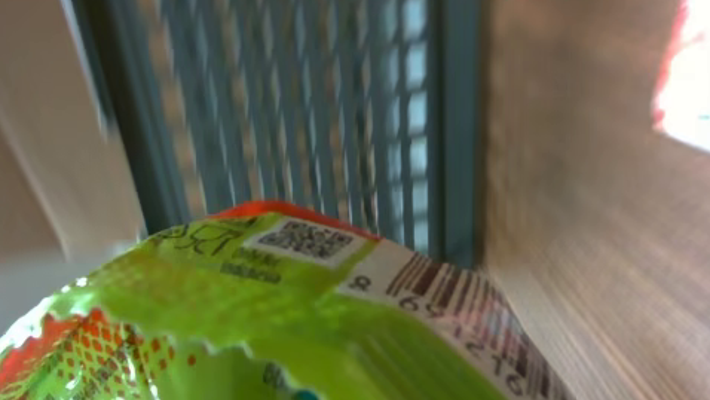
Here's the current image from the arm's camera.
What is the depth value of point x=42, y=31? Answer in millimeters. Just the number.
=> 683
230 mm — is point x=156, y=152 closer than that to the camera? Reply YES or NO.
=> NO
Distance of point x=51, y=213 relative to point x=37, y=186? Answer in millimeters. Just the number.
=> 55
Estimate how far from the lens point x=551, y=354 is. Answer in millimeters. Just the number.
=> 327
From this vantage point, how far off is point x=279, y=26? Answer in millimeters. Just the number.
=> 335
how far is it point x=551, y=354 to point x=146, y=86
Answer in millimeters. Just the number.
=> 330
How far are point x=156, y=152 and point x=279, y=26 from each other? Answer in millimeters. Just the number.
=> 125
